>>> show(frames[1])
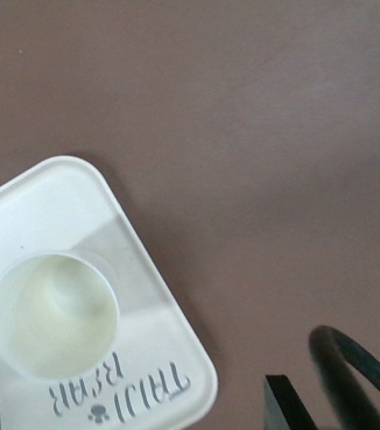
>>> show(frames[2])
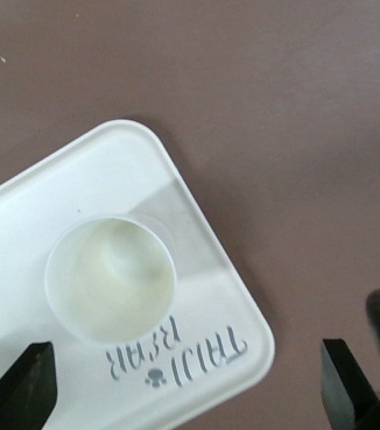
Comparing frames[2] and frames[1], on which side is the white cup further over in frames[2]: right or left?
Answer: right
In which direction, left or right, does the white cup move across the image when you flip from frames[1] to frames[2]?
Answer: right
